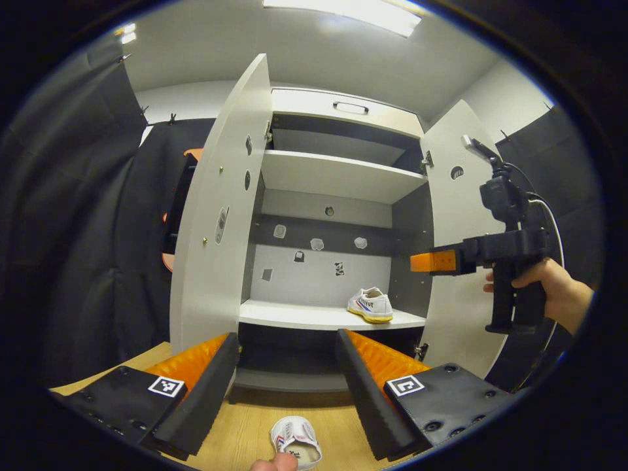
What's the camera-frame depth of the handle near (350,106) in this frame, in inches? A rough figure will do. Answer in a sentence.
That's 23 in.
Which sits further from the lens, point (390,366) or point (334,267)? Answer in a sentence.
That's point (334,267).
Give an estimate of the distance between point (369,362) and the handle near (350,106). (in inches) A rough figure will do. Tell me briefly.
30 in
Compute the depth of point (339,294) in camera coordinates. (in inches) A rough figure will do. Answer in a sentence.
I'd say 29 in.
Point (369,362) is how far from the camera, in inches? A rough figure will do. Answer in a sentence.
The camera is 4 in from point (369,362).
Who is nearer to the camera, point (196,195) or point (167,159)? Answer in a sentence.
That's point (196,195).
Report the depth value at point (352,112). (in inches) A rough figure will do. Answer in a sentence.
It's about 23 in away.
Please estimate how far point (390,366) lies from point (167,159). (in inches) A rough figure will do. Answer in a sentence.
That's roughly 53 in.
